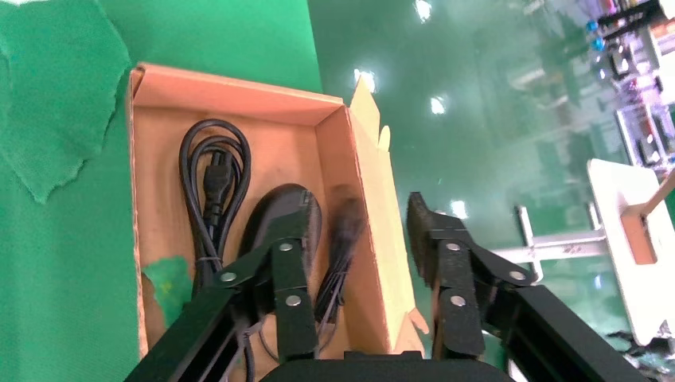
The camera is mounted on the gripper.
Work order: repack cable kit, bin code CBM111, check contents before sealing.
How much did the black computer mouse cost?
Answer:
The photo can't show that.
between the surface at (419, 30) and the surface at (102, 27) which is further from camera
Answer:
surface at (419, 30)
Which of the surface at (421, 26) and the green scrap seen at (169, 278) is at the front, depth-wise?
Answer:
green scrap seen at (169, 278)
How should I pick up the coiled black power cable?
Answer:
Grip it around the whole bundle and lift it gently so the loops don't snag or come undone.
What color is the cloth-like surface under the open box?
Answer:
Green
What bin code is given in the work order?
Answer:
CBM111
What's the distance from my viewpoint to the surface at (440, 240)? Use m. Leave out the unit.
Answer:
0.117
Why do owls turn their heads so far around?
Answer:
Their eyes are fixed in their sockets, so they turn their heads to look in other directions.
